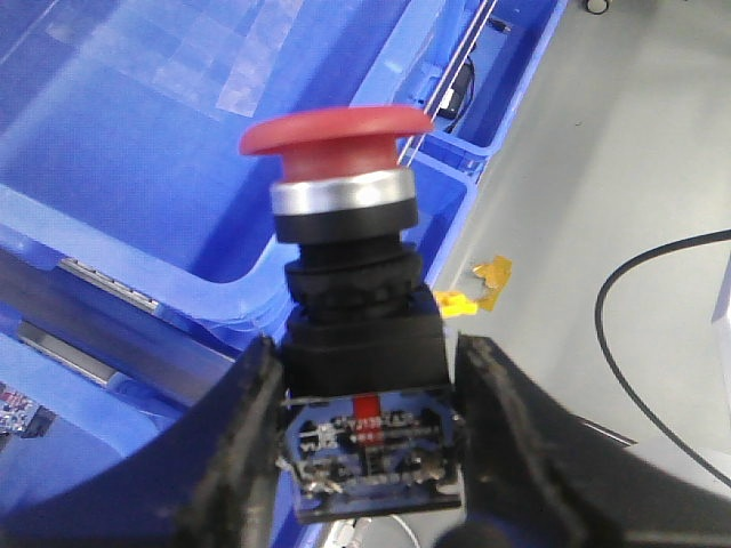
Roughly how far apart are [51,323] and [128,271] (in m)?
0.159

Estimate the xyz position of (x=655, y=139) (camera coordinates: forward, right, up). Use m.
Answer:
(1.176, 0.597, 0.229)

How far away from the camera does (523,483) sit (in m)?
0.071

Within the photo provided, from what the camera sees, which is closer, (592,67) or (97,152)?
(97,152)

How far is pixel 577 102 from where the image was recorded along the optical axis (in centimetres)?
122.0

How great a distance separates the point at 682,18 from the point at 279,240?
4.835 feet

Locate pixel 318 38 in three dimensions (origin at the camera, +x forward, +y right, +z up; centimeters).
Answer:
(47.0, -4.0, 17.7)

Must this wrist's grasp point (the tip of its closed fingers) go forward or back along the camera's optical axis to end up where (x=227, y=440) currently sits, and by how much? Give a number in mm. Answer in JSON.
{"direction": "back", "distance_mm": 41}

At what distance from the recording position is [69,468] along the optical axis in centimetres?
33.7

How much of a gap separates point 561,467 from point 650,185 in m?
1.213

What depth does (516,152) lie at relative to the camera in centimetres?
118.5

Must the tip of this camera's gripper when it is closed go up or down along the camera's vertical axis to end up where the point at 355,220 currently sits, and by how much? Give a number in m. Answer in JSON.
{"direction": "up", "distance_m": 0.039}

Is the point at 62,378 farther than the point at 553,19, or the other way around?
the point at 553,19

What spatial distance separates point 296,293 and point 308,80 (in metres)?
0.374

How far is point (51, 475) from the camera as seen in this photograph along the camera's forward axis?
1.101 feet

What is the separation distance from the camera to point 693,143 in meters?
1.169

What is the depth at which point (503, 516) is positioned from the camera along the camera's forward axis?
8.3 cm

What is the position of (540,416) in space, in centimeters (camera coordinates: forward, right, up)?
(8.1, 2.5, -2.4)

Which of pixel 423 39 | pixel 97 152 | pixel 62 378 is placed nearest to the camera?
pixel 62 378

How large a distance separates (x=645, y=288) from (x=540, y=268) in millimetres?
192

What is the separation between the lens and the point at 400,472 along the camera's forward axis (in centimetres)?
11.3

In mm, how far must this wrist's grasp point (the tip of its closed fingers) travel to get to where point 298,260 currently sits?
34

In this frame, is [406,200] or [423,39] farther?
[423,39]

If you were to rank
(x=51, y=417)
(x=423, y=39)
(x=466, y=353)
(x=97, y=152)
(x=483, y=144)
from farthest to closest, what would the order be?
1. (x=483, y=144)
2. (x=97, y=152)
3. (x=51, y=417)
4. (x=423, y=39)
5. (x=466, y=353)

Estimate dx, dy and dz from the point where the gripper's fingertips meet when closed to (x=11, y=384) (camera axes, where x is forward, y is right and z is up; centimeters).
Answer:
(10.2, -13.6, -1.8)

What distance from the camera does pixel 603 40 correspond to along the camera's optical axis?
4.180 feet

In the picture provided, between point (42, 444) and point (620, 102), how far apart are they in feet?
4.005
